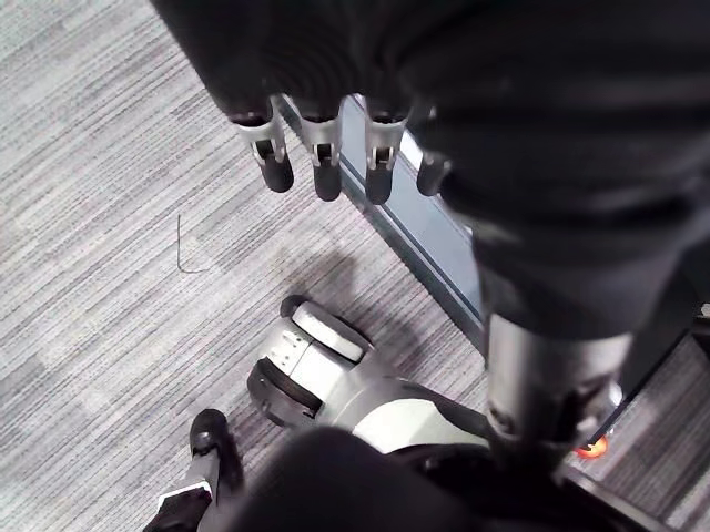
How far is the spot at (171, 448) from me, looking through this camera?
54.0 cm.
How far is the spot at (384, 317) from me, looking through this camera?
59.2 cm.
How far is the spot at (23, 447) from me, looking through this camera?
51.1 cm.
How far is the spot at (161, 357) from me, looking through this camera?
54.7 cm.
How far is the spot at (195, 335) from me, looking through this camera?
55.5 cm.
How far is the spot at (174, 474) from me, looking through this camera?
53.8 cm.
